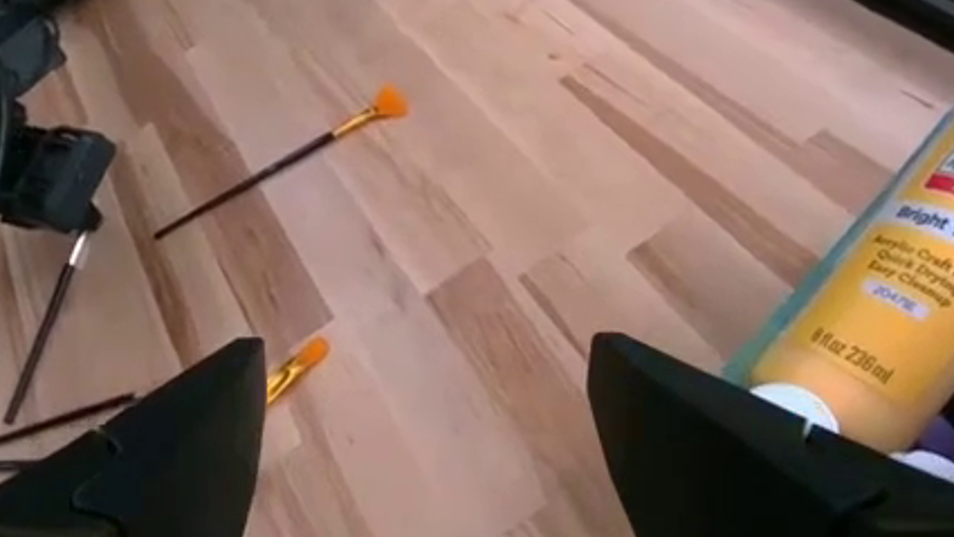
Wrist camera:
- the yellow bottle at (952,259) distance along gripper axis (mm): 107
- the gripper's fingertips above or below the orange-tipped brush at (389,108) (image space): below
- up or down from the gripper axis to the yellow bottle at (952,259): down
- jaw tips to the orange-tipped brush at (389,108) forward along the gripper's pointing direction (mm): 353
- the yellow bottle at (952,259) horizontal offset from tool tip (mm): 166 to the right
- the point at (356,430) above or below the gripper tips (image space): below
